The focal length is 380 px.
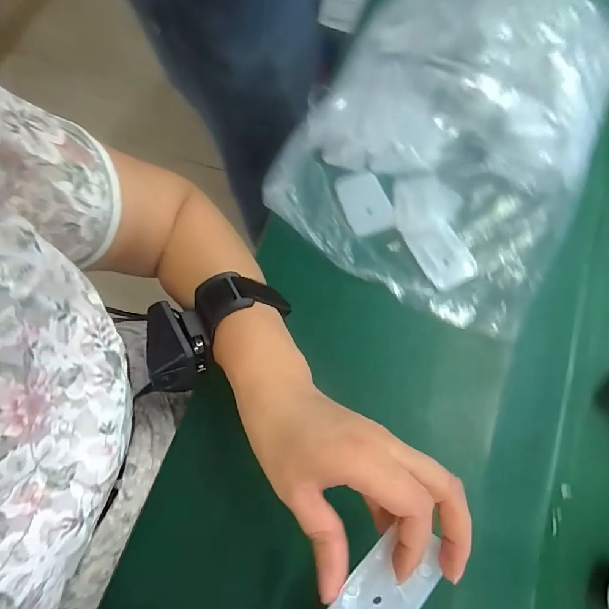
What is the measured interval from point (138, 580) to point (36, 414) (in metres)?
0.192

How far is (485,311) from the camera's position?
32.7 cm

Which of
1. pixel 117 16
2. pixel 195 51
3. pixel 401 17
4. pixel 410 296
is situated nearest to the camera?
pixel 410 296

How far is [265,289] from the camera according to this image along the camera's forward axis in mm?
273

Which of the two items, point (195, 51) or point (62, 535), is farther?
point (195, 51)

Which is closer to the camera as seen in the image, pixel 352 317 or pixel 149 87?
pixel 352 317

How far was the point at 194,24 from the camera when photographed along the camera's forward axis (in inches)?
17.76

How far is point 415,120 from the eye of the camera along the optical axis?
0.396m

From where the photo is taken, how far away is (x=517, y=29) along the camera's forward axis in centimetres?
36.3

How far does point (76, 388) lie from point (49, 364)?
0.019 m

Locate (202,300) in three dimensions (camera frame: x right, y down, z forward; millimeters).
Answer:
(-67, 0, 260)

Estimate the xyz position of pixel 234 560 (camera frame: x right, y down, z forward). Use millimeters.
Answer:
(-60, 221, 305)

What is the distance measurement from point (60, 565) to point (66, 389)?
0.096m

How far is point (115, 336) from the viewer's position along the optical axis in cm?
22.6

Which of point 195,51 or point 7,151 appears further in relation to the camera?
point 195,51

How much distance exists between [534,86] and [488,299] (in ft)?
0.638

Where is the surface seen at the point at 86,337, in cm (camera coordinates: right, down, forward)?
(-11.8, 2.0, 21.4)

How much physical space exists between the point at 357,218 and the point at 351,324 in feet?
0.335

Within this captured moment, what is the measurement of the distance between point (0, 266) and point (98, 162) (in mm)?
99

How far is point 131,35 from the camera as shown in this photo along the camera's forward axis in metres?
1.649

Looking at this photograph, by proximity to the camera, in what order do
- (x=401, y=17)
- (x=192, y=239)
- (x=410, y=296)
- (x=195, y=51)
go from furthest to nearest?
1. (x=195, y=51)
2. (x=401, y=17)
3. (x=410, y=296)
4. (x=192, y=239)

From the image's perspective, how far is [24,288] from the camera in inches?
7.06

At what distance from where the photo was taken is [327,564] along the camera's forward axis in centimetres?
17.3
